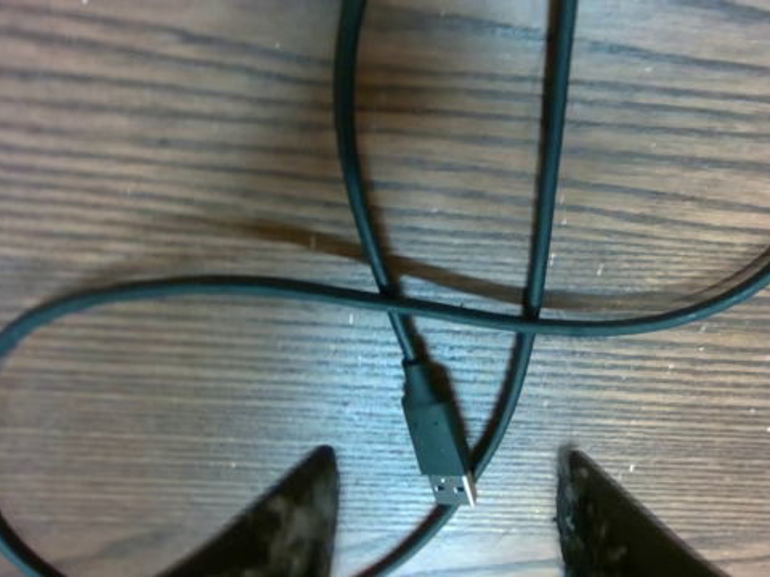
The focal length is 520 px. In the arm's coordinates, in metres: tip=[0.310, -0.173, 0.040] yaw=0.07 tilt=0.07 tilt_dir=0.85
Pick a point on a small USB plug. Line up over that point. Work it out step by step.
Small USB plug: pixel (430, 415)
Where the gripper would land: (440, 345)
Offset right in the image ≈ -0.002 m
Offset up in the image ≈ -0.018 m
Image right, in the arm's axes = (cos(yaw), sin(yaw)) = (cos(0.07), sin(0.07)) = (0.998, 0.070)
Image up, in the arm's axes = (-sin(yaw), cos(yaw)) = (-0.070, 0.998)
Move = offset right · image right + offset up · image up = -0.002 · (0.998, 0.070) + (-0.018) · (-0.070, 0.998) = (-0.001, -0.018) m
Goal = tip + move = (0.310, -0.173) + (-0.001, -0.018) = (0.309, -0.191) m
Length of the move = √((-0.001)² + (-0.018)²) = 0.018 m
Lined up to begin with (within 0.02 m)? 0.018 < 0.02, so yes
